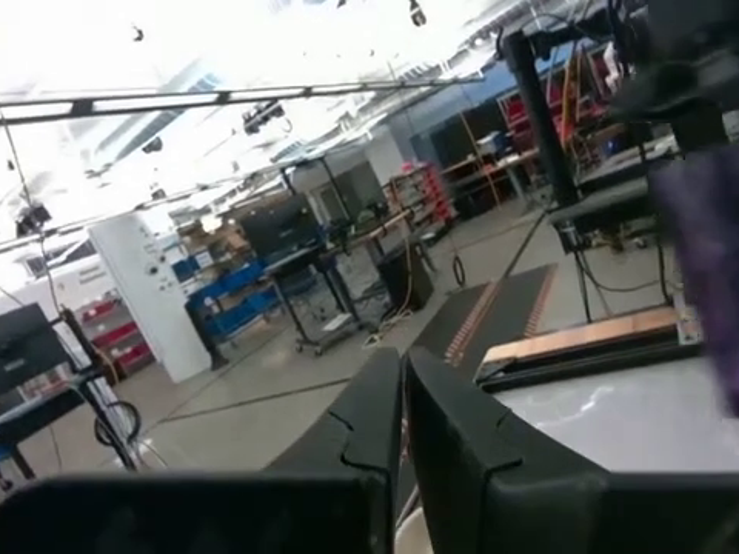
**Is the point at (200, 203) set back farther from the camera than the point at (505, 363)? (yes/no)**
yes

**Less than 6.8 meters from the camera: is that where the point at (428, 80) is? (yes/no)**
yes

**Which sits further from the lens, the point at (627, 468) or the point at (582, 405)?**
the point at (582, 405)

**How far off is the point at (364, 274) from whoever took this picture?**
5.35 meters

